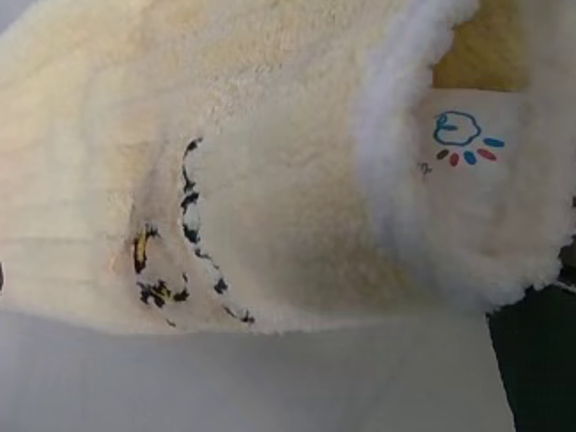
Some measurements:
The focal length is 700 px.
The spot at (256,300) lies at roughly 10.8 cm from the camera.
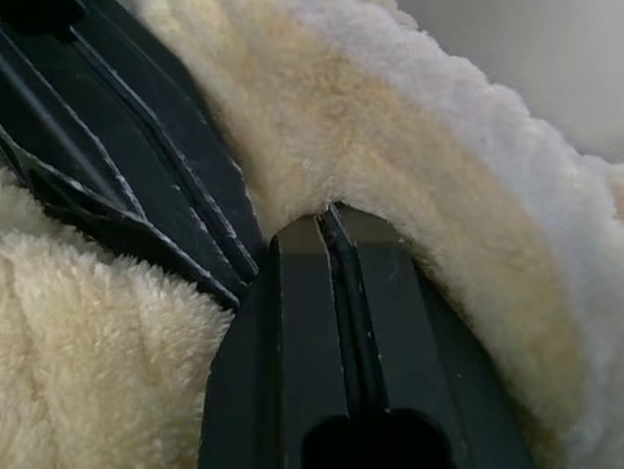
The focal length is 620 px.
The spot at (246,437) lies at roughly 5.9 cm from the camera.
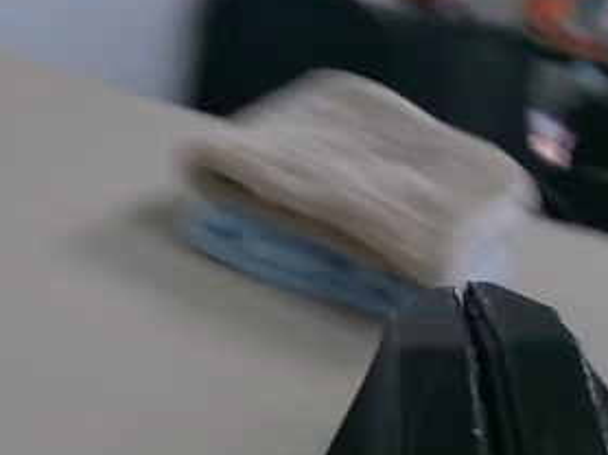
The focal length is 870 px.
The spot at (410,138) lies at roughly 51.3 cm from the camera.
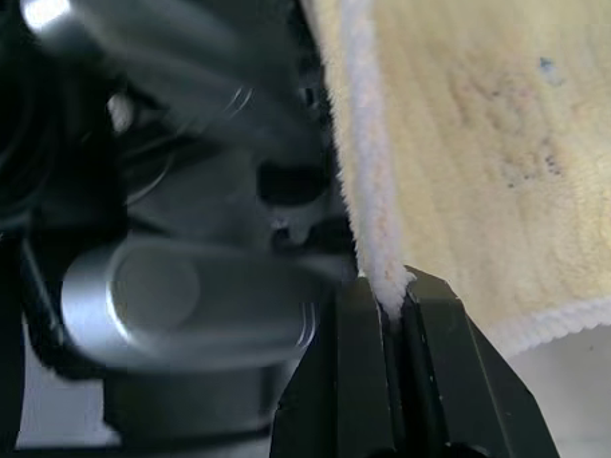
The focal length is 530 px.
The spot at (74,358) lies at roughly 32.4 cm from the camera.
